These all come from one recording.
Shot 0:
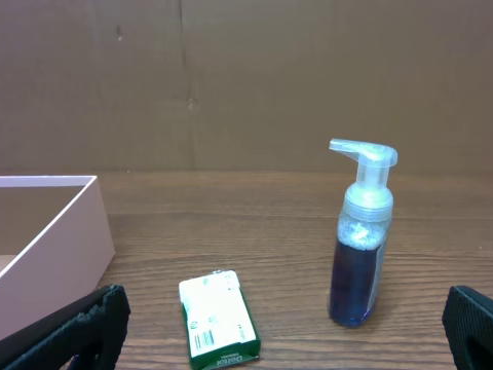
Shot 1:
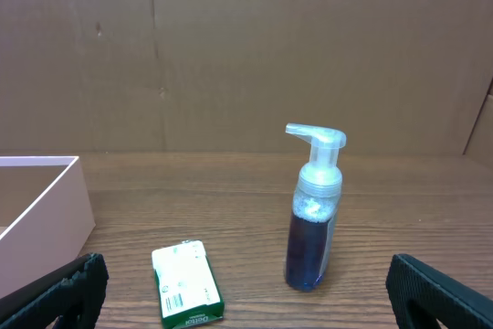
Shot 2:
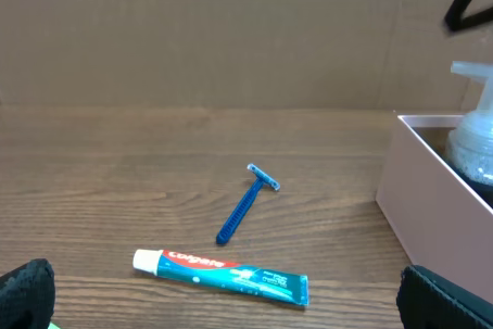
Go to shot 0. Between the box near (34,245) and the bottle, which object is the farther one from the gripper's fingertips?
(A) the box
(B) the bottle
A

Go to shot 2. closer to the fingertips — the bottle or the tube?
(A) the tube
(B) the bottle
A

